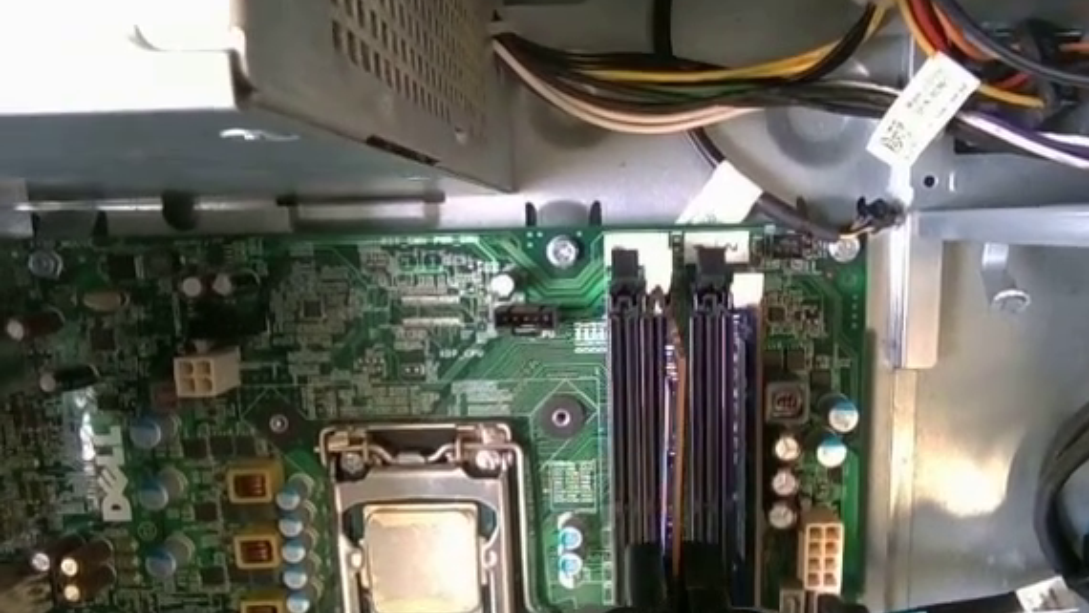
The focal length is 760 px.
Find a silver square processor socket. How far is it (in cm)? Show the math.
Pixel: (423, 545)
Edge pixels: (366, 563), (481, 559)
Apparent span = √((481 − 366)² + (563 − 559)²) = 115 px
True span ≈ 3.1 cm
Distance from the camera = focal length × true span / apparent span = 760 × 3.1 / 115 = 20.5 cm
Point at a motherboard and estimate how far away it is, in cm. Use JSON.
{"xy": [298, 455], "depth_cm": 20.1}
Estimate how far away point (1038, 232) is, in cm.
14.0
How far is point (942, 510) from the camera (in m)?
0.225
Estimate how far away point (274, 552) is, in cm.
19.8
